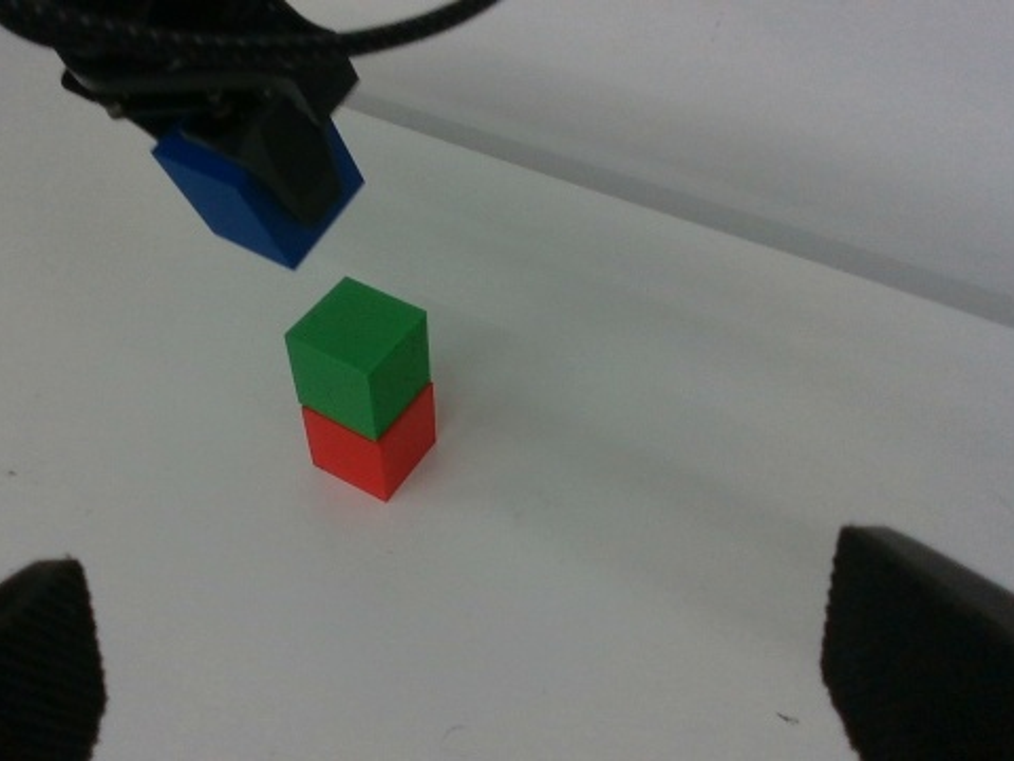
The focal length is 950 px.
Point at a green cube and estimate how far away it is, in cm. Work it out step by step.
Location: (358, 339)
Opposite edges: (296, 324), (422, 387)
Apparent span = √((422 − 296)² + (387 − 324)²) = 141 px
Actual span ≈ 7.2 cm
Distance = focal length × actual span ÷ apparent span = 950 × 7.2 ÷ 141 = 48.5 cm
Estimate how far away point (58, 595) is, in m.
0.11
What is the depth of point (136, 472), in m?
0.52
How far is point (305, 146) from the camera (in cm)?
32.2
